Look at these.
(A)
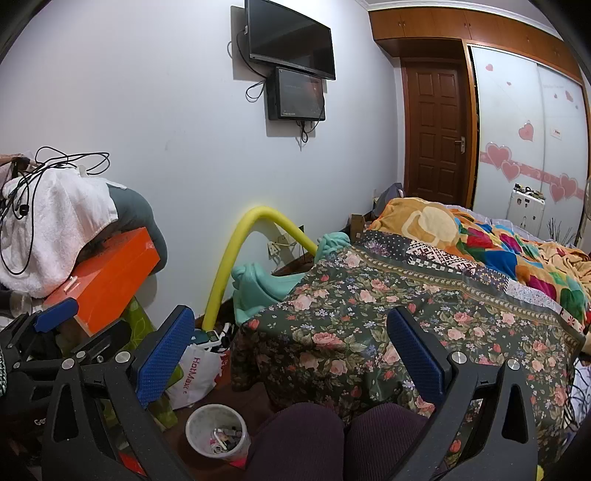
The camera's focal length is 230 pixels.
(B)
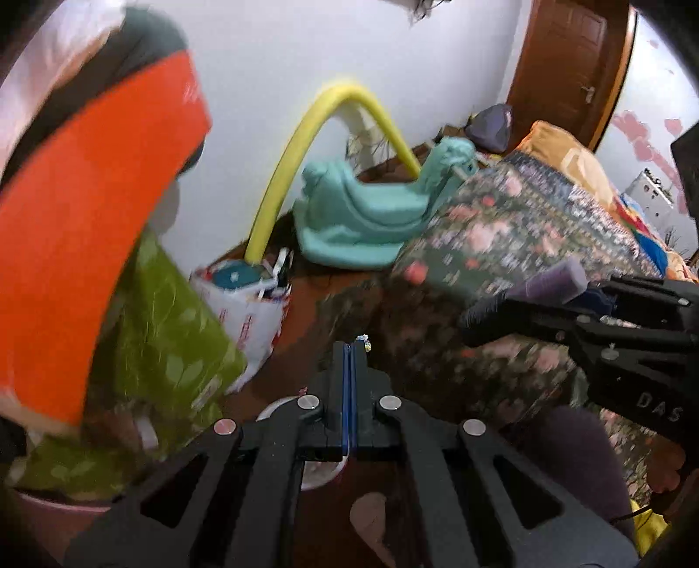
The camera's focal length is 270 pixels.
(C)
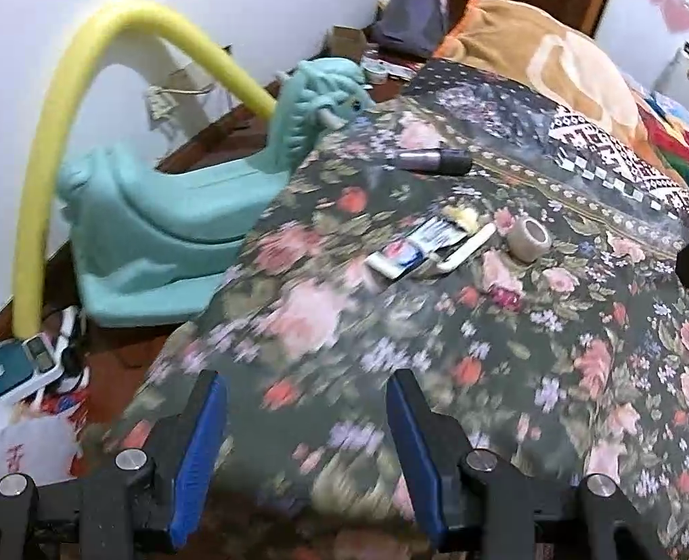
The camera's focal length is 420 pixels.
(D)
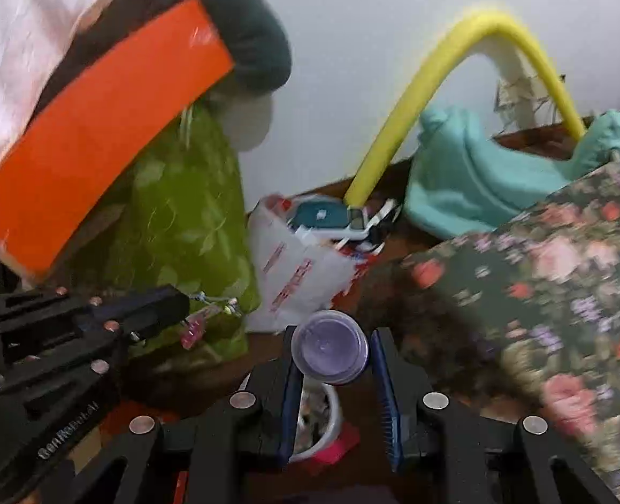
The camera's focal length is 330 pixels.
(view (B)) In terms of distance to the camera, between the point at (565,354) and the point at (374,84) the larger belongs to the point at (374,84).
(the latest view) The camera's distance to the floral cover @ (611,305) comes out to twenty centimetres.
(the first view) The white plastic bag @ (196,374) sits seventy-one centimetres from the camera.
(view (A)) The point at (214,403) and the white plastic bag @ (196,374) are fifteen centimetres apart.
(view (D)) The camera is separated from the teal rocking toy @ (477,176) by sixty-five centimetres.
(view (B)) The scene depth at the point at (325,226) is seventy-nine centimetres.
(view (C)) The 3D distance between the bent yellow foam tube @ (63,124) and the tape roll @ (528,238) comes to seventy-two centimetres.
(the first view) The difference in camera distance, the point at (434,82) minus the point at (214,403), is one hundred eleven centimetres.
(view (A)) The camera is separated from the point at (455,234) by sixty-nine centimetres.
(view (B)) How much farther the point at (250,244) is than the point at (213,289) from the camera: thirty-two centimetres.
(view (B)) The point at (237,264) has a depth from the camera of eighty centimetres.
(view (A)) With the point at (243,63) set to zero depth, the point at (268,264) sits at fifty-one centimetres.
